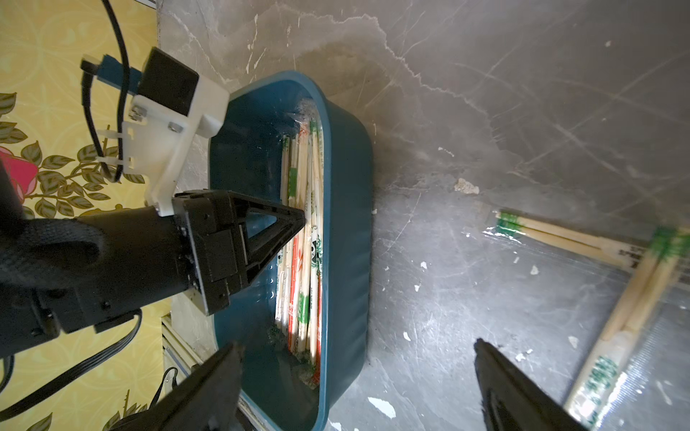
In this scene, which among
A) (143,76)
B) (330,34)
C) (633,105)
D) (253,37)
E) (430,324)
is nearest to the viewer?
(633,105)

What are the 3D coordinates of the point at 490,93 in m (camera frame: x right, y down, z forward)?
(0.085, -0.069, 0.145)

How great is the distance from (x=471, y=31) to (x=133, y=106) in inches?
8.10

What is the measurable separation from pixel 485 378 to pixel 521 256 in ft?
0.270

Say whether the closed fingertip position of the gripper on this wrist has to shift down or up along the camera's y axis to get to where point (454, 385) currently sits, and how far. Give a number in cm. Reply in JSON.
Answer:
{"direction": "down", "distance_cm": 5.9}

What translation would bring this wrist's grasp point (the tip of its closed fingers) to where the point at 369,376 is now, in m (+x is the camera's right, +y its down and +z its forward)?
(0.018, 0.081, 0.118)

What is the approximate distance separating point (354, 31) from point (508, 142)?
0.150 metres

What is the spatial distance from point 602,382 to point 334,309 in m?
0.143

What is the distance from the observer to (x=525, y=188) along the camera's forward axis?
13.7cm

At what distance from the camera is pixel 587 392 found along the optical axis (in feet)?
0.413

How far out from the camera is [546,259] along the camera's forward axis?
133 mm

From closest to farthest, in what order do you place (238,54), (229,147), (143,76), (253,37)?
1. (143,76)
2. (229,147)
3. (253,37)
4. (238,54)

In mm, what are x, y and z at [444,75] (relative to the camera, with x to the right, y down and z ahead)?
(64, -87, 160)

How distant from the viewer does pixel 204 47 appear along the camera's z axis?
14.58 inches

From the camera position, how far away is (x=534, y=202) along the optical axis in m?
0.135

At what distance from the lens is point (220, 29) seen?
1.105ft

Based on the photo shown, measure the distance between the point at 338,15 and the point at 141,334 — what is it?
722mm

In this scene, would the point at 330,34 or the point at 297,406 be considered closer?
the point at 297,406

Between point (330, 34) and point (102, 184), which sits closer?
point (330, 34)

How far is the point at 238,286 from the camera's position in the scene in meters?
0.159

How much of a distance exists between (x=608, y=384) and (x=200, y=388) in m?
0.184

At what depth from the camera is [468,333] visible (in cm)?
16.0

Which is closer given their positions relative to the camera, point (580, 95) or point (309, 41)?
point (580, 95)

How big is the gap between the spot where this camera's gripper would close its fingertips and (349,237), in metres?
0.079

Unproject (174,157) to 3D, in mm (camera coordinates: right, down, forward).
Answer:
(-106, -34, 148)

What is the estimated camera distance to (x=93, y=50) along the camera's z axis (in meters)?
0.457

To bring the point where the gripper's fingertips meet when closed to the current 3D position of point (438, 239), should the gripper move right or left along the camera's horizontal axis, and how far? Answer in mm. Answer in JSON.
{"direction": "right", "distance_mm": 62}
